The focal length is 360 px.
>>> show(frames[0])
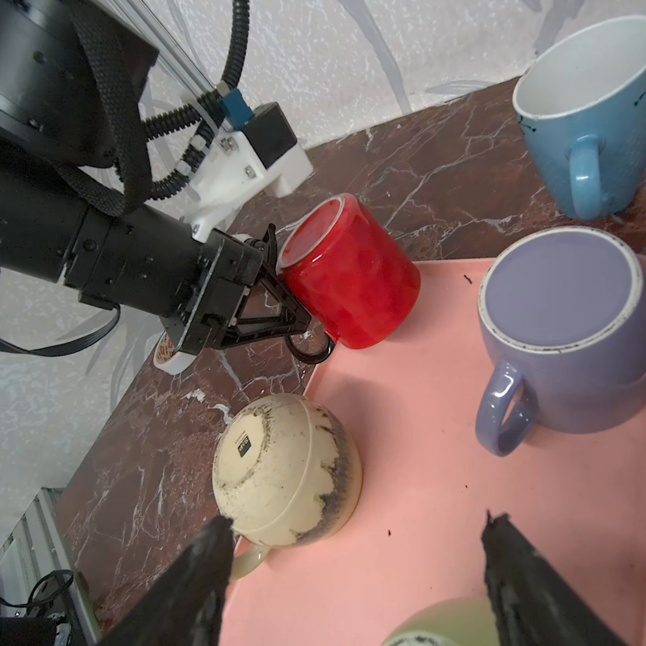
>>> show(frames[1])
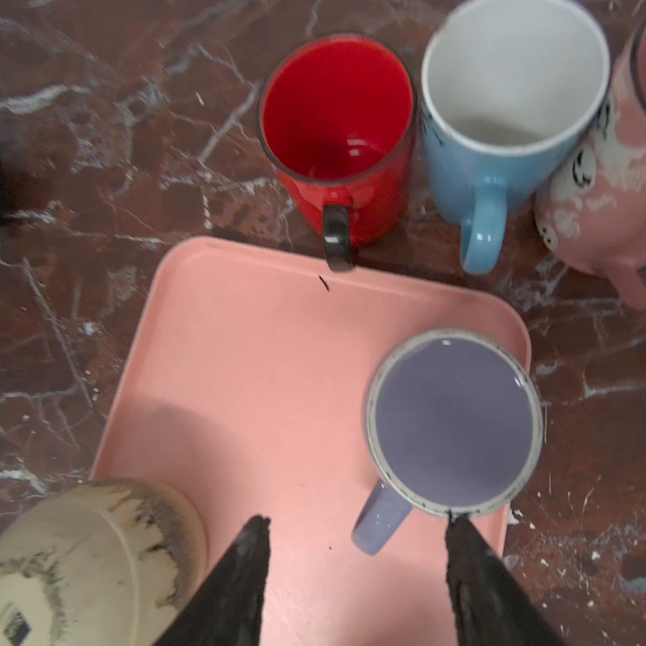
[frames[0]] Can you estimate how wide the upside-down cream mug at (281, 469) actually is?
10.1 centimeters.
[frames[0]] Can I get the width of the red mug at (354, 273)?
10.8 centimeters.
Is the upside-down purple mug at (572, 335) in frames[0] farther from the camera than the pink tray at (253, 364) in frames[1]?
No.
